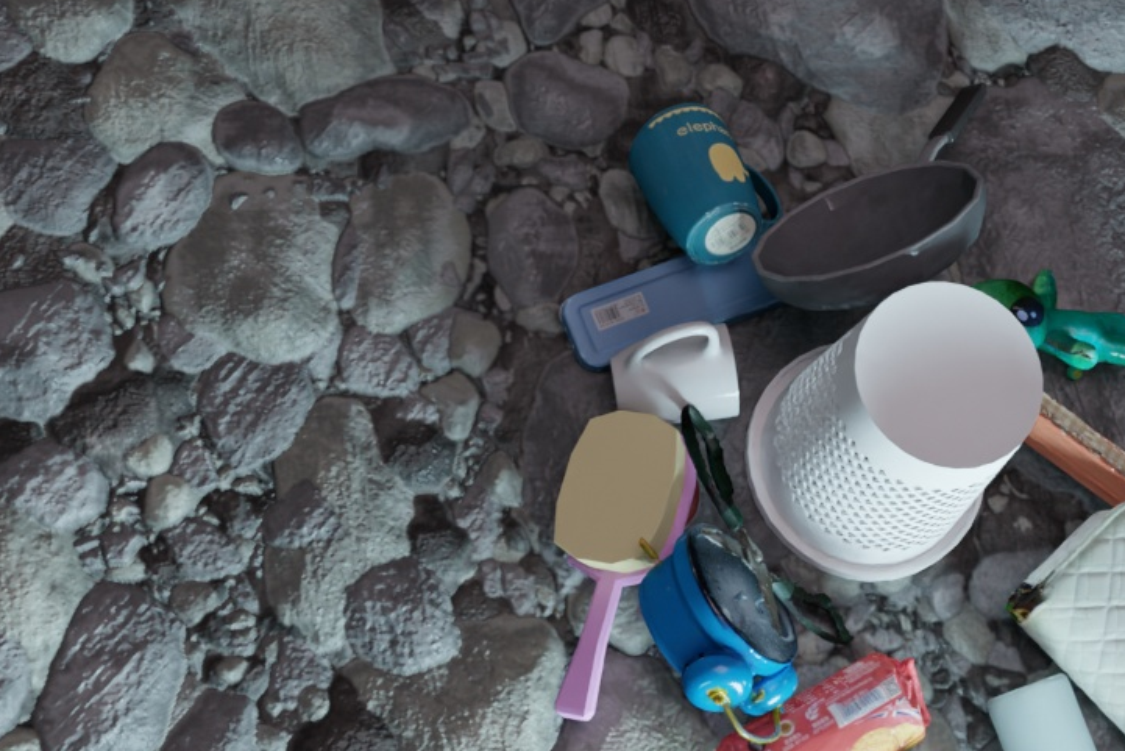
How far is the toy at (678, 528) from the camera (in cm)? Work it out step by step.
Edges: (694, 471), (652, 577)
Actual size across the line of sight: about 8.5 cm
Apparent size = sqrt((694 - 652)^2 + (577 - 471)^2) = 114 px
Focal length: about 1430 px
Depth = focal length * actual size / apparent size = 1430 * 8.5 / 114 = 106.6 cm
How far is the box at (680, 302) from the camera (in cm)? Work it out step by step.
Edges: (569, 338), (756, 270)
Actual size across the line of sight: about 15.7 cm
Apparent size = sqrt((756 - 569)^2 + (338 - 270)^2) = 199 px
Depth = focal length * actual size / apparent size = 1430 * 15.7 / 199 = 112.8 cm
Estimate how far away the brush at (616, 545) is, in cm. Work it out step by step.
Edges: (685, 445), (556, 707)
Actual size across the line of sight: about 21.1 cm
Apparent size = sqrt((685 - 556)^2 + (707 - 445)^2) = 292 px
Depth = focal length * actual size / apparent size = 1430 * 21.1 / 292 = 103.3 cm
